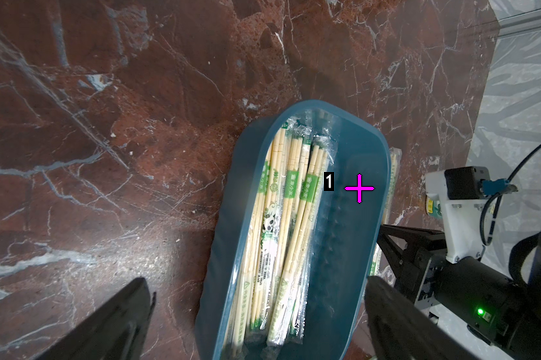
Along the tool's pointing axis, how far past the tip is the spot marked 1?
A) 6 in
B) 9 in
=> A)
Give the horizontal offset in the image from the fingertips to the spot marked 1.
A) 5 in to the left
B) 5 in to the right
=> B)
